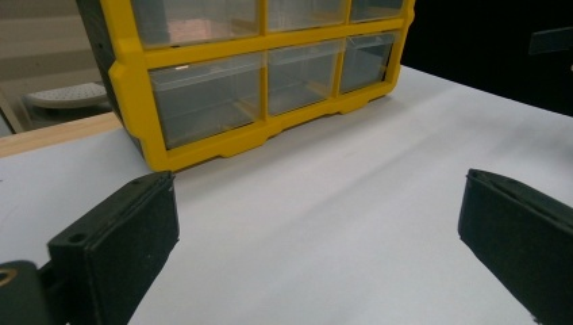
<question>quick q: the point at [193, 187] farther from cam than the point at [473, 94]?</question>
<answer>No</answer>
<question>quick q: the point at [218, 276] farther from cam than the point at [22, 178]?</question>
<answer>No</answer>
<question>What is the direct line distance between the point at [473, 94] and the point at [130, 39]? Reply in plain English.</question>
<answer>I get 0.541 meters.</answer>
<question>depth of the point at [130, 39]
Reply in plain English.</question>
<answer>Somewhere near 0.213 meters.</answer>
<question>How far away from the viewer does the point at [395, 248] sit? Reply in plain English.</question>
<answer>Around 0.237 meters.</answer>
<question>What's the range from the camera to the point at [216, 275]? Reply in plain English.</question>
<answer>Roughly 0.208 meters from the viewpoint.</answer>
